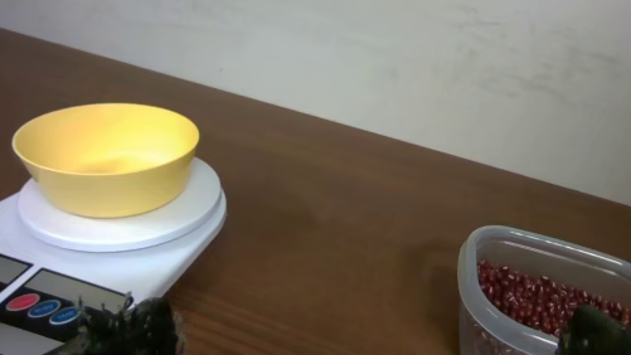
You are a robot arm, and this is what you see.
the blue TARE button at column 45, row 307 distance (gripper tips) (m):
0.255
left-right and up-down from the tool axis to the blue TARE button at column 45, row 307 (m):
left by 0.200 and down by 0.105
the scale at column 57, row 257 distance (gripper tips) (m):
0.280
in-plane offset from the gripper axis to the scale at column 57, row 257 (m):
left by 0.216 and down by 0.094
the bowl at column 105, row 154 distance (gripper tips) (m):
0.350
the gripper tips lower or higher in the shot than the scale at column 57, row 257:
lower
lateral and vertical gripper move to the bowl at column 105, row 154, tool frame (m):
left by 0.235 and down by 0.059
